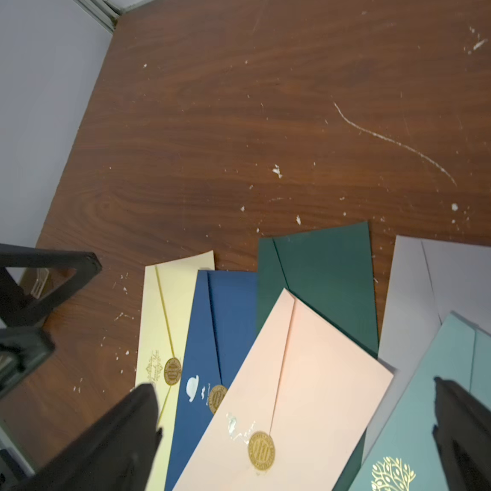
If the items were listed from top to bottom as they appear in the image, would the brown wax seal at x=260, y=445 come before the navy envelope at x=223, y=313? no
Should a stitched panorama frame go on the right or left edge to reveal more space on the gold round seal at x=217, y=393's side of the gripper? left
